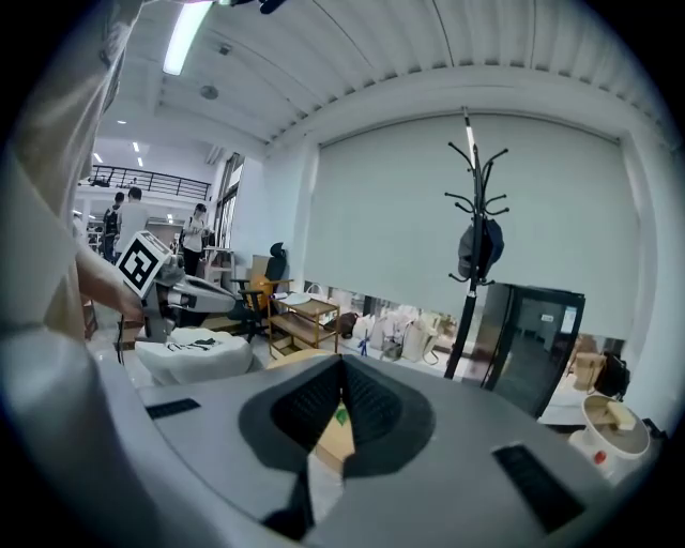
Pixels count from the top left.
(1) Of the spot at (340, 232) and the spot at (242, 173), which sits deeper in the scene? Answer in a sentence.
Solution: The spot at (242, 173) sits farther back.
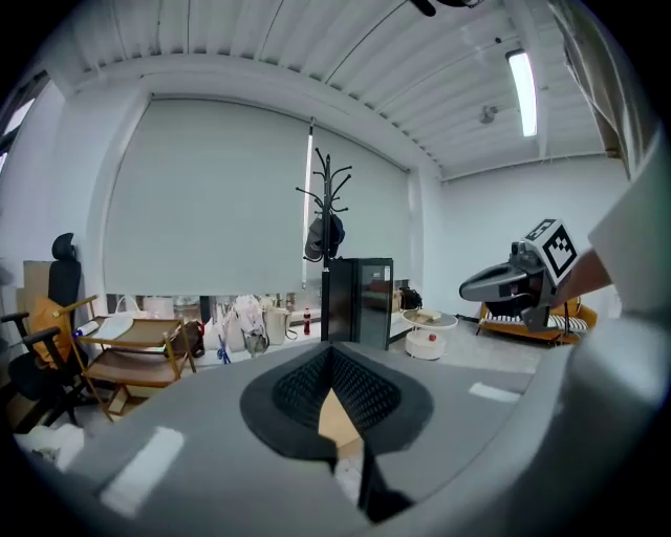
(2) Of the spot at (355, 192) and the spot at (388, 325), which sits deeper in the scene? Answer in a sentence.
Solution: The spot at (355, 192) sits farther back.
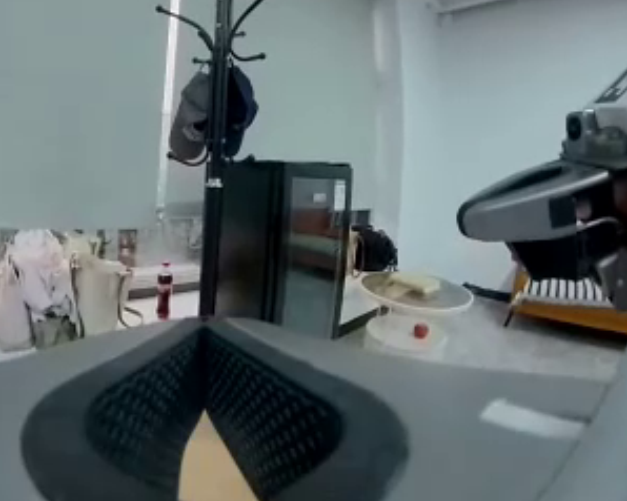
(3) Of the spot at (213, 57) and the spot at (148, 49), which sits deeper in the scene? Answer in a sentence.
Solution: The spot at (148, 49) sits farther back.
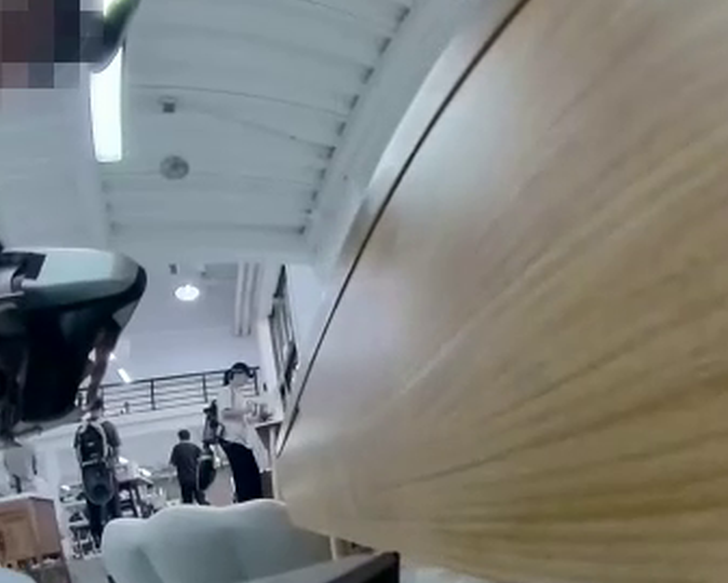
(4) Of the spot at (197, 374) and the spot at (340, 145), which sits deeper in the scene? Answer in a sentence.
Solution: The spot at (197, 374) sits farther back.
